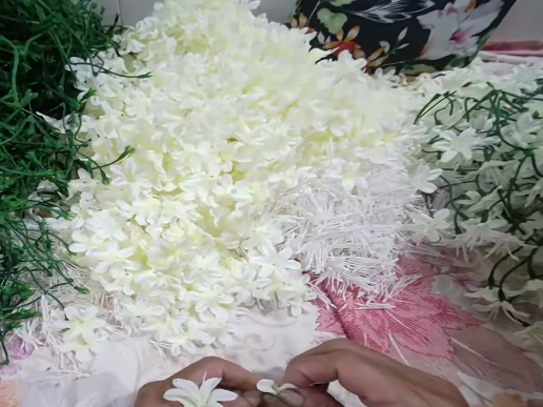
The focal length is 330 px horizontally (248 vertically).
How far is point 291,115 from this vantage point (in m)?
0.284

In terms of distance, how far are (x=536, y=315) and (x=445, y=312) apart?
2.64 inches

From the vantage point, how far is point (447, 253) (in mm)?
338

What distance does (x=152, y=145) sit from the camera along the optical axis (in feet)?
0.783

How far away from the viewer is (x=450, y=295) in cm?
30.4

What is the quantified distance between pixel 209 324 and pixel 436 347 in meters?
0.166

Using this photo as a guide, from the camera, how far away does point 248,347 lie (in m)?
0.223

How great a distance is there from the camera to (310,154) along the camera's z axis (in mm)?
293

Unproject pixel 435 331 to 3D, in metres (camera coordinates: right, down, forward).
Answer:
(0.119, 0.127, 0.273)

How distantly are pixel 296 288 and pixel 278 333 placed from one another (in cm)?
4.7

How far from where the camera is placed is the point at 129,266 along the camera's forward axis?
0.209 meters

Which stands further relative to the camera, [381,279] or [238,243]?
[381,279]

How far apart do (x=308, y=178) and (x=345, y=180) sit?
2.7cm

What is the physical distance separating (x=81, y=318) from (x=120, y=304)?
3.2 centimetres

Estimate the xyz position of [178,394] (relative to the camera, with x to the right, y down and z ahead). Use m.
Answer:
(-0.039, 0.117, 0.131)

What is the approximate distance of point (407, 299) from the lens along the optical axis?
0.290 metres

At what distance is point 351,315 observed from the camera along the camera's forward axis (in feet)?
0.858

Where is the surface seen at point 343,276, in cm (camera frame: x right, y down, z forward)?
(5.5, 7.5, 27.7)

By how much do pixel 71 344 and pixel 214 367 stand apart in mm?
111
